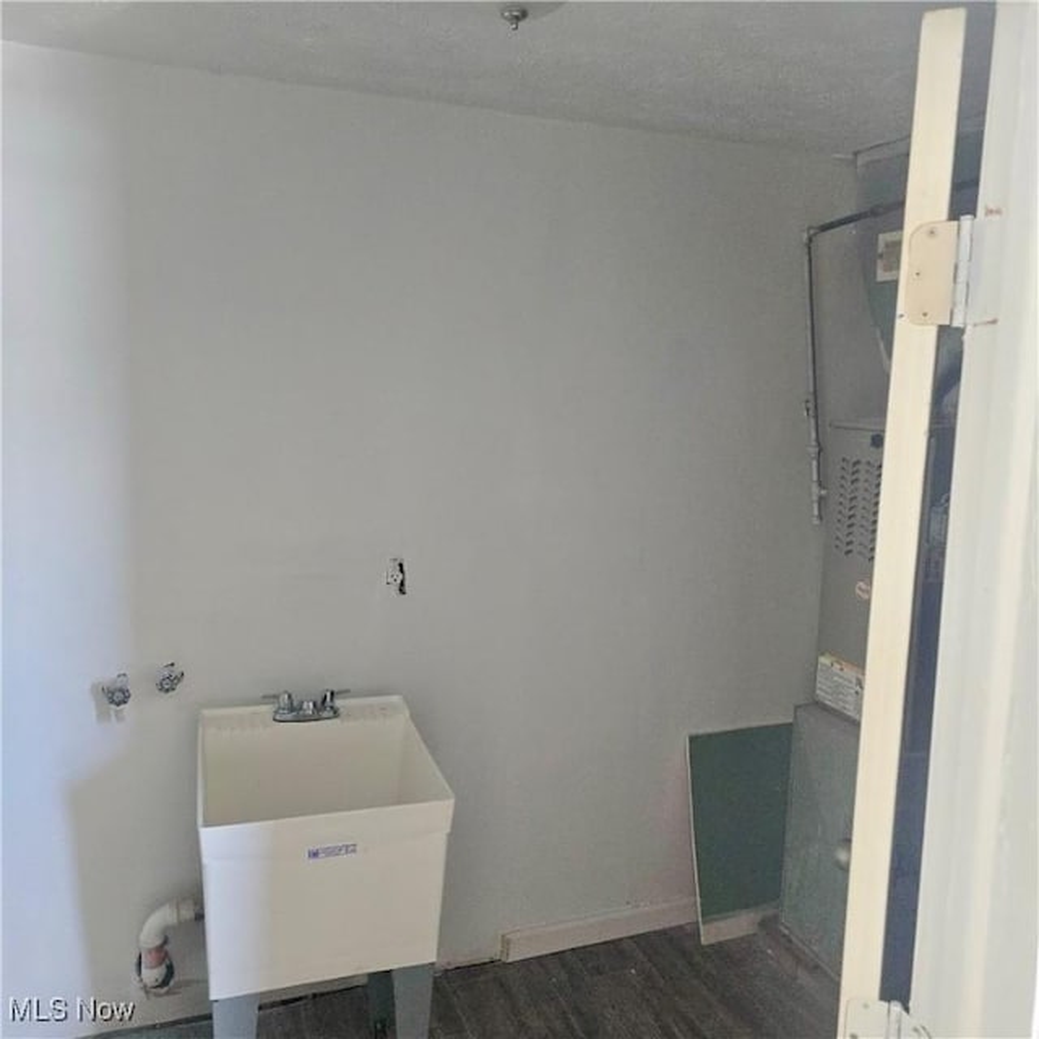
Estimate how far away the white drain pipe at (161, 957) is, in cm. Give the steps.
Endpoints: (188, 897), (148, 993)
Physical size ≈ 21.1 cm
Apparent size = √((188 − 148)² + (993 − 897)²) = 104 px
Focal length ≈ 990 px
Distance from the camera = focal length × physical size ÷ apparent size = 990 × 21.1 ÷ 104 = 200.9 cm
